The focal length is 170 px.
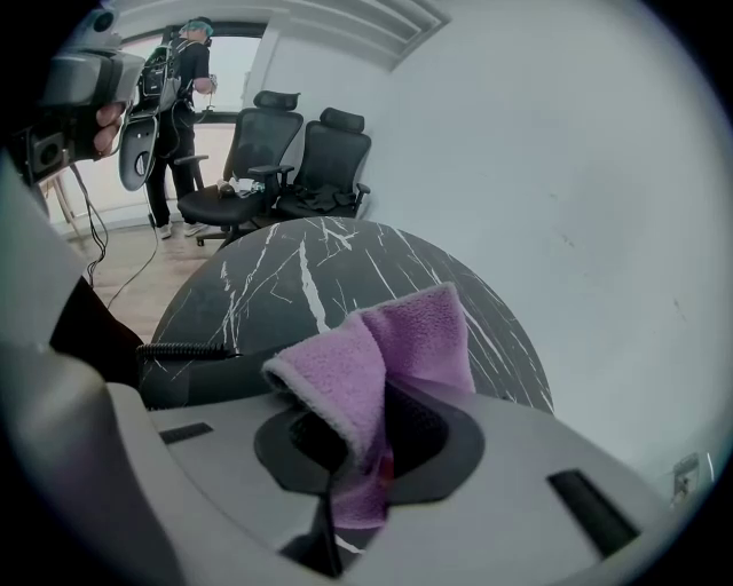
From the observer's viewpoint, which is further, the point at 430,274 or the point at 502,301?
the point at 502,301

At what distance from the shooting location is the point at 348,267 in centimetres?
32.4

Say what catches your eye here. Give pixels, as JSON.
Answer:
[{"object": "cloth", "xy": [389, 345]}, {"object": "coiled black cord", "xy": [189, 351]}, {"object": "standing person", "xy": [184, 70]}]

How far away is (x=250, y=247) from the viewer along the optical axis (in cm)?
26.4

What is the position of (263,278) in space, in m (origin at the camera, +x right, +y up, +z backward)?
(-0.160, 0.019, -0.236)

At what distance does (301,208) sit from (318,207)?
103 mm

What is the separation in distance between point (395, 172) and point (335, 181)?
48.9cm

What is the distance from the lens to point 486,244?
0.547m

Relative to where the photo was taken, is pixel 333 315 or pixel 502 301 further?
pixel 502 301

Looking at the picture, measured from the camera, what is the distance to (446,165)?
63.9cm

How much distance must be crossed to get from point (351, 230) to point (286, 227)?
15.6 cm

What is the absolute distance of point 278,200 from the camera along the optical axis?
3.033 ft

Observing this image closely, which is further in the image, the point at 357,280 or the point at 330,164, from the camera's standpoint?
the point at 330,164

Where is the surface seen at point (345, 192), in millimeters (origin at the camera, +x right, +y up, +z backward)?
(-190, 742, -1196)

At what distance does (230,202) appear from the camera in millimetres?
735

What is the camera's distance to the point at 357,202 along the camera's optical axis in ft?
3.764

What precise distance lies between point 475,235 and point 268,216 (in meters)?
1.188

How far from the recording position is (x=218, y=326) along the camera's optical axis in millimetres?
166
